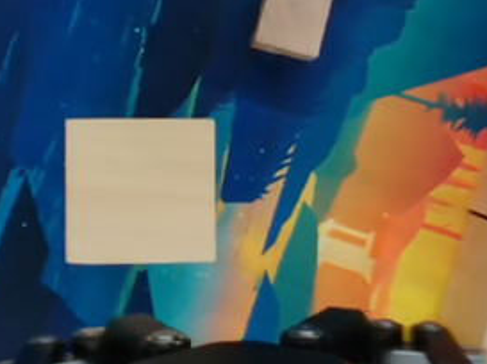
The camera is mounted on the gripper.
Q1. If the block at (140, 159) were knocked directly away from the tiny cube at (295, 6), would it slide toward the right or left edge of the picture?
A1. Left.

Q2. If you could just squeeze the block at (140, 159) through an opening, would the tiny cube at (295, 6) make it through that same opening?
A2. Yes.

Q3. Suppose the robot's fingers can barely span the tiny cube at (295, 6). Would they span the block at (140, 159)?
A3. No.

Q4. If this photo were printed on thin paper and viewed through the back against a light, would the tiny cube at (295, 6) appear to the left or right of the block at (140, 159)?
A4. Left.

Q5. If your eyes travel up the frame, which of the block at (140, 159) or the tiny cube at (295, 6) is the final one they meet?
A5. The tiny cube.

